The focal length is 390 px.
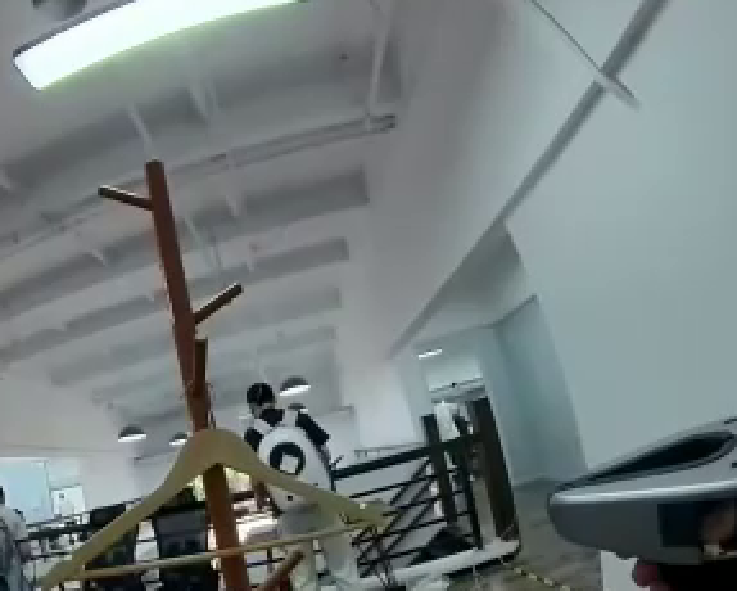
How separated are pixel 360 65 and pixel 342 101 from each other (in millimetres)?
286

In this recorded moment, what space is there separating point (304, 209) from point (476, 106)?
2161mm

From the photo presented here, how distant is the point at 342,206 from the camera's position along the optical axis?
4.171m

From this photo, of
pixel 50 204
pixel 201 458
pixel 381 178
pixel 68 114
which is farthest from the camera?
pixel 381 178

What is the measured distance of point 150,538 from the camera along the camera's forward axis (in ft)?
7.034

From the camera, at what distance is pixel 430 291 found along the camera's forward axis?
358.8cm

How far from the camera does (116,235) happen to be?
322.4 centimetres

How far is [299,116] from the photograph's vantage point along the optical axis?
2776 millimetres

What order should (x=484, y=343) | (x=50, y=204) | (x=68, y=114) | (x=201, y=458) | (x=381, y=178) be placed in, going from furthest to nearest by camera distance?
(x=484, y=343)
(x=381, y=178)
(x=50, y=204)
(x=68, y=114)
(x=201, y=458)

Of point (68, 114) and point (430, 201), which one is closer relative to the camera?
point (68, 114)

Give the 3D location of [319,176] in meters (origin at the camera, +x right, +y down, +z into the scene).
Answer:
(-0.427, -1.153, 3.864)

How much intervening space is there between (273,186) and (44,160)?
202.5cm

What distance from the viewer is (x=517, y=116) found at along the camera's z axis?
1.994 meters

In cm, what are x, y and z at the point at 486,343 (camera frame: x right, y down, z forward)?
(165.3, 61.1, 565.7)

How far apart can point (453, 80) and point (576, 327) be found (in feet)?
4.914

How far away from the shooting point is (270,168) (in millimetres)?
3460

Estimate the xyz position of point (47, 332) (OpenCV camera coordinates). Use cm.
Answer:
(-369.5, 21.6, 356.0)

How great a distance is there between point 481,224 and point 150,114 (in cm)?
214.1

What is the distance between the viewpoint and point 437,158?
2845 mm

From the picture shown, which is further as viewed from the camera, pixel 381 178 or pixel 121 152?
pixel 381 178

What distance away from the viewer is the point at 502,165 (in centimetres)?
223.2

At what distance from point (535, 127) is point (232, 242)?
9.986 ft

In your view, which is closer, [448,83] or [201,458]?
[201,458]
